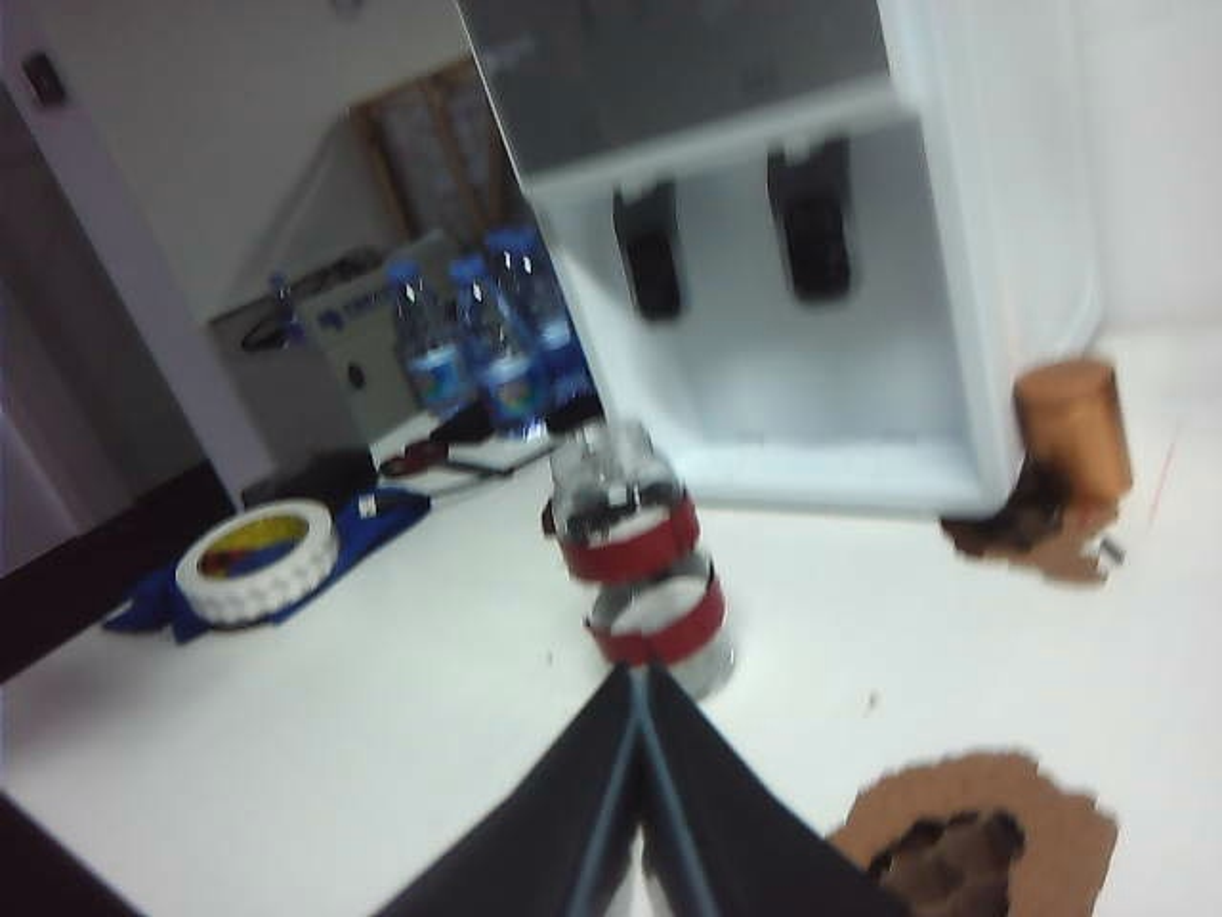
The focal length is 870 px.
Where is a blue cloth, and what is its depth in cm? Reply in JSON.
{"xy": [159, 602], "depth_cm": 71.8}
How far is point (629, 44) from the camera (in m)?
0.420
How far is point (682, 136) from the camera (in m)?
0.429
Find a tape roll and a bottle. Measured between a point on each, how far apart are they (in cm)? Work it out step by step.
Tape roll: pixel (226, 597), depth ≈ 61.5 cm
Bottle: pixel (510, 377), depth ≈ 77.0 cm
Difference across the image ≈ 24.7 cm
Depth difference = 77.0 − 61.5 = 15.5 cm
Straight-line distance = √(difference across the image² + depth difference²) = √(24.7² + 15.5²) = 29.2 cm
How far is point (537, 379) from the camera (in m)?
0.787
